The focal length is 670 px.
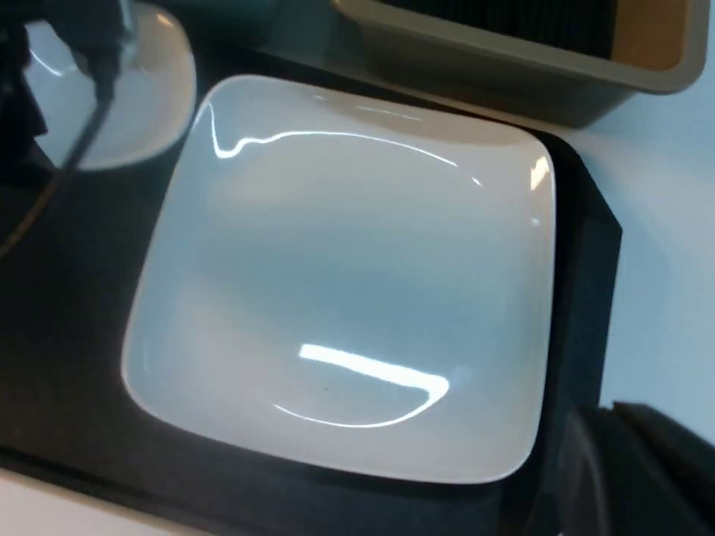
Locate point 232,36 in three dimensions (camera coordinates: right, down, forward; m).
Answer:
(-0.085, -0.158, 0.466)

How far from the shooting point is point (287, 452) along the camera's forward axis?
0.370 meters

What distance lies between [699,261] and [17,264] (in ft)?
1.403

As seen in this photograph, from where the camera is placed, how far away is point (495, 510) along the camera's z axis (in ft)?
1.194

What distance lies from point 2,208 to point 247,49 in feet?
0.624

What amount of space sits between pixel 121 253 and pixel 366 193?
0.157 meters

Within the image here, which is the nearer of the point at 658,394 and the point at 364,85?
the point at 658,394

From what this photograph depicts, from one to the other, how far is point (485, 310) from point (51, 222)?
0.271 meters

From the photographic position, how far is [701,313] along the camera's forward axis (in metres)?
0.427

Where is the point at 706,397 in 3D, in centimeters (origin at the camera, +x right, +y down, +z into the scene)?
(21.0, 7.8, 40.5)

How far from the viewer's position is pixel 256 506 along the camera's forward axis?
1.181 feet

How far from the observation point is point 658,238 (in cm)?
44.6

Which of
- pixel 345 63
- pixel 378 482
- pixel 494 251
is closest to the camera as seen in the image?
pixel 378 482

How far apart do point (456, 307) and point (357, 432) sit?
96 millimetres

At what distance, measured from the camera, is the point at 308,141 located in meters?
0.448

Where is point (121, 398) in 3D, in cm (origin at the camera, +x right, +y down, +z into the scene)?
(-13.2, 7.3, 37.9)

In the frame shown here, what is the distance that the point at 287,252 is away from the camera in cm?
41.8

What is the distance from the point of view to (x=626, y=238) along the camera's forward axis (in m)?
0.446

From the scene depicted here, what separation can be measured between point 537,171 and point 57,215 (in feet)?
0.993

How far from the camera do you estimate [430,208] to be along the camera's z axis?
0.435 m

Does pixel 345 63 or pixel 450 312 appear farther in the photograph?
pixel 345 63

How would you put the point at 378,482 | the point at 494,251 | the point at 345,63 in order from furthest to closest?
the point at 345,63 > the point at 494,251 > the point at 378,482

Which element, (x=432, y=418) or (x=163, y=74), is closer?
(x=432, y=418)
